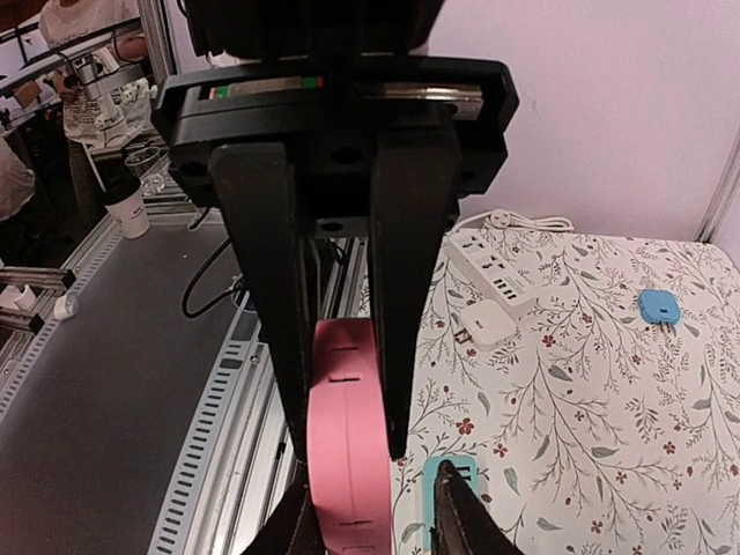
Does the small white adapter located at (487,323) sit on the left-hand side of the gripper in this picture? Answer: No
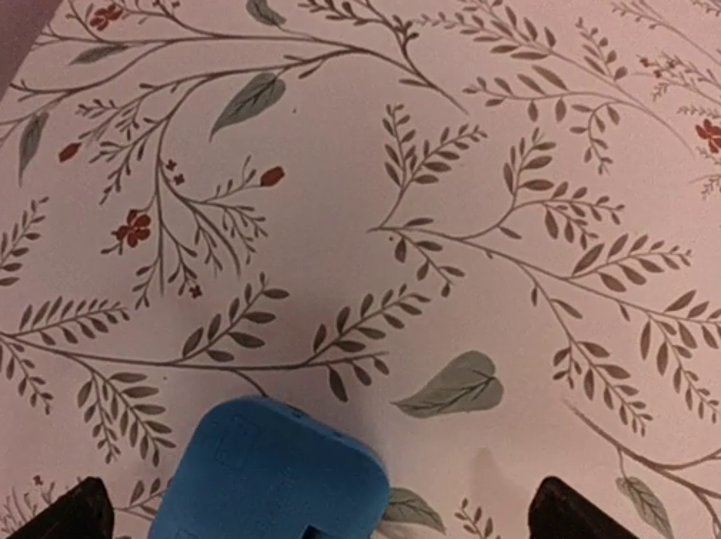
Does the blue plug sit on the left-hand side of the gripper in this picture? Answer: Yes
